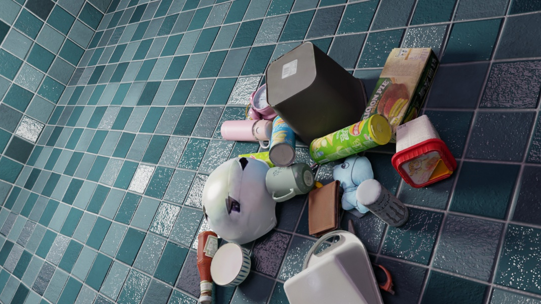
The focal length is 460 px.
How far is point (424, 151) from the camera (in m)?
0.954
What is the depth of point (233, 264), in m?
1.198
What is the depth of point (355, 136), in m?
1.083
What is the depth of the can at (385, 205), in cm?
98.5
